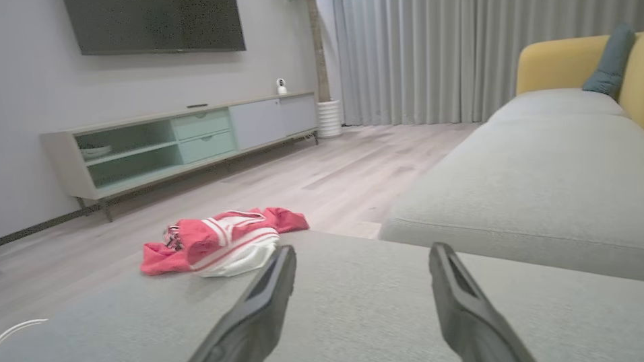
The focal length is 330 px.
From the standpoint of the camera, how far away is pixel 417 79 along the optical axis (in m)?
3.825

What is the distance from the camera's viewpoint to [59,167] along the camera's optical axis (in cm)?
202.7

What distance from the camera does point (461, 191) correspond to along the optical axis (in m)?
0.614

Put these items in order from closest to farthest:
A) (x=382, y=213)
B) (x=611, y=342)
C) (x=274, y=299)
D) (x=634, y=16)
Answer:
(x=274, y=299) → (x=611, y=342) → (x=382, y=213) → (x=634, y=16)

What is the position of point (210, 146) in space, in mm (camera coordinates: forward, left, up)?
(2483, 777, 234)

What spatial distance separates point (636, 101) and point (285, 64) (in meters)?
2.965

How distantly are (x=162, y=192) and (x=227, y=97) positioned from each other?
103.3cm

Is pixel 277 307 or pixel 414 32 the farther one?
pixel 414 32

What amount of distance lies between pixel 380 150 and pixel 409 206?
2243mm

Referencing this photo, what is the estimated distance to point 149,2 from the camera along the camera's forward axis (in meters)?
2.399

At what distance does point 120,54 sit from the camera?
229.4 cm

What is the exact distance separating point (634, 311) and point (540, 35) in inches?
143.51

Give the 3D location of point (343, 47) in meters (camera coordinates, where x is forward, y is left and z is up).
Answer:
(4.269, -0.270, 1.605)

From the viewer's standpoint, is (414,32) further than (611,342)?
Yes

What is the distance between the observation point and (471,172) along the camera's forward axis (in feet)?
2.274

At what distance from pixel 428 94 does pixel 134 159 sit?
2966mm

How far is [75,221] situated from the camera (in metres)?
2.071

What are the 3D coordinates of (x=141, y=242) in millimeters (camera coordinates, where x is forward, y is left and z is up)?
(1596, 835, -290)

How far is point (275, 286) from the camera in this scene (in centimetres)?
9.0

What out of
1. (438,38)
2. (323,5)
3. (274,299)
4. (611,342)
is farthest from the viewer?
(323,5)

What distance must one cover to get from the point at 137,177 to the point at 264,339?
2.334 m

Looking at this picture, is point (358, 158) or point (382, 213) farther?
point (358, 158)

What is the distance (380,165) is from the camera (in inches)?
91.85
